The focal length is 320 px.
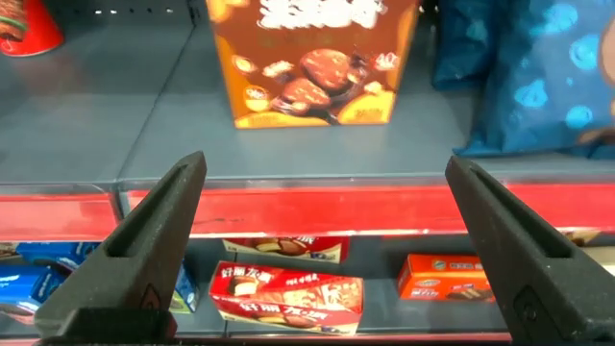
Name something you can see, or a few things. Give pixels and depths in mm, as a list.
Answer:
- brown biscuit box [312,62]: 222 mm
- blue bag [538,78]: 203 mm

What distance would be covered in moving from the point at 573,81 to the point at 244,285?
46.0 centimetres

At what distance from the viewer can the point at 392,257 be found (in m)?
0.619

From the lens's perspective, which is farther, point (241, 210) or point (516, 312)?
point (241, 210)

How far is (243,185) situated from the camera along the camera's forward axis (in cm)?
23.4

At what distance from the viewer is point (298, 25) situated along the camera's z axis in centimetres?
20.1

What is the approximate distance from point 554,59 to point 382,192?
138 mm

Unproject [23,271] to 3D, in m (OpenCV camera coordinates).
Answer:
(-0.459, 0.161, 0.505)

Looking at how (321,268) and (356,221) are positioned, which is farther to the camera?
(321,268)

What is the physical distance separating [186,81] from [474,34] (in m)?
0.285

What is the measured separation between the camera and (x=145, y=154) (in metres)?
0.258

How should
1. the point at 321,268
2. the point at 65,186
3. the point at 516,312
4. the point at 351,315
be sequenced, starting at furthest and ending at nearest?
the point at 321,268 > the point at 351,315 > the point at 65,186 > the point at 516,312

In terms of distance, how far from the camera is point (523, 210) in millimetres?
87

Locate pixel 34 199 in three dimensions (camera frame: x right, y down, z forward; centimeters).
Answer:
(-21.0, 2.1, 24.0)

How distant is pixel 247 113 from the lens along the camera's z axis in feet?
0.835

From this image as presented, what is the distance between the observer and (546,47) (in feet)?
0.652

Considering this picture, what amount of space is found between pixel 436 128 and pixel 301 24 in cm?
14.3

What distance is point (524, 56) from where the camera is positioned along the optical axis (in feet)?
0.677
